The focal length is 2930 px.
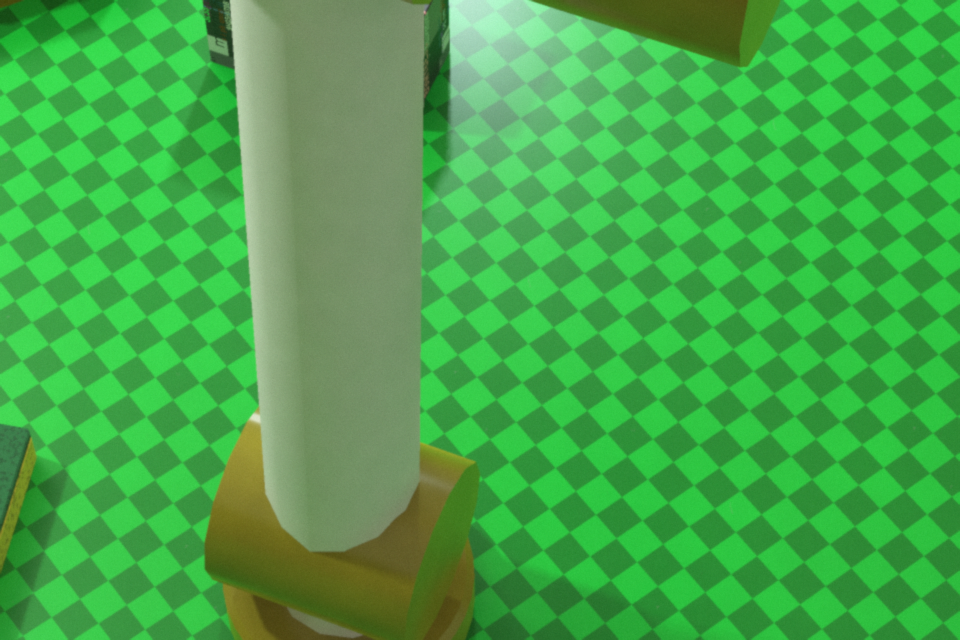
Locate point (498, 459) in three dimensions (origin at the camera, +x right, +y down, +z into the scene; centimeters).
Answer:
(1.0, 7.8, 163.5)

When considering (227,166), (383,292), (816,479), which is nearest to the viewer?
(383,292)

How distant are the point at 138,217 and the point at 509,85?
0.779 feet

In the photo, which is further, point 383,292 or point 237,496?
point 237,496

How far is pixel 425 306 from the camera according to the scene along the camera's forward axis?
5.533ft

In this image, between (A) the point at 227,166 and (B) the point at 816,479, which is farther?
(A) the point at 227,166

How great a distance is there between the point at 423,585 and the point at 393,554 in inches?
1.23

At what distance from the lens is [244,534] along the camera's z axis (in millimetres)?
1473

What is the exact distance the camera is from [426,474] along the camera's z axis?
1.472 metres

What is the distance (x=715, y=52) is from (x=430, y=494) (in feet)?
1.083

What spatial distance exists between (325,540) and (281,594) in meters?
0.052

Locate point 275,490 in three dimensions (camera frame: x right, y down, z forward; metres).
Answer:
(-0.101, 0.084, 1.445)

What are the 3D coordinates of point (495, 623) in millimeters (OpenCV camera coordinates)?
(8, 164, 1583)

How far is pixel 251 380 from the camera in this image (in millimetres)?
1661

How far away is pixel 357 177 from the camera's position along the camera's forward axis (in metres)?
1.214

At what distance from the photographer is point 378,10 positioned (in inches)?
44.63

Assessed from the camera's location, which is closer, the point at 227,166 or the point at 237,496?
the point at 237,496

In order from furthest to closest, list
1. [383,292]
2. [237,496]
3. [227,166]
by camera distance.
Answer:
1. [227,166]
2. [237,496]
3. [383,292]

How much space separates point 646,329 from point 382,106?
0.520 meters

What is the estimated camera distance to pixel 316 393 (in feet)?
4.413

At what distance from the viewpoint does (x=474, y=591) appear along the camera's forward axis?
1.576m

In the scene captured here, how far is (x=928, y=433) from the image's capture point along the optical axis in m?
1.642

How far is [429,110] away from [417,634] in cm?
38.3
